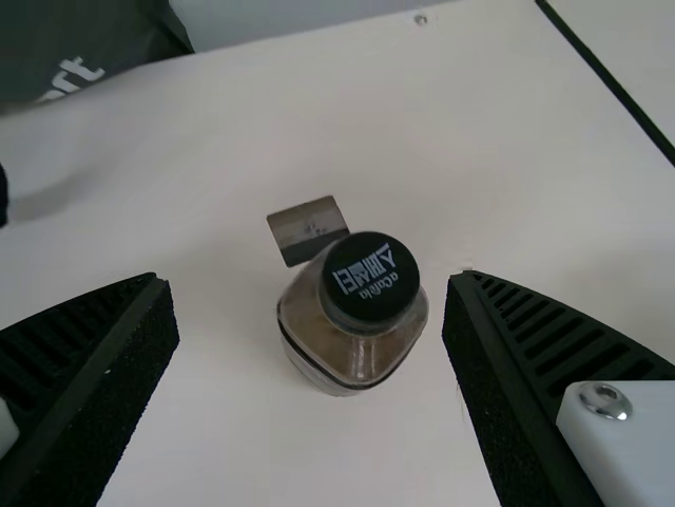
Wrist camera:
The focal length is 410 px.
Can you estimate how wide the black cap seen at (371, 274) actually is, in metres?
0.037 m
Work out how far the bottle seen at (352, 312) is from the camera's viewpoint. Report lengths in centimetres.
15.3 cm
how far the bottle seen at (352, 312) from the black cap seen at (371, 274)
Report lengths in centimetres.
1.7 cm
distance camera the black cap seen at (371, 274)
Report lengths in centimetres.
16.1 cm
